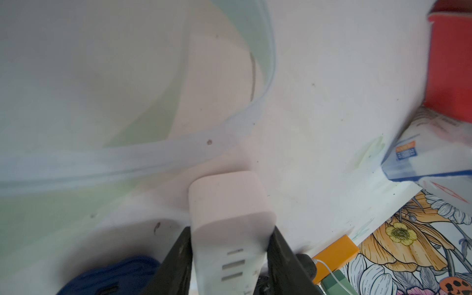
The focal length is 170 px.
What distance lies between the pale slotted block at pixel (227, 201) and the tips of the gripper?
1.3 in.
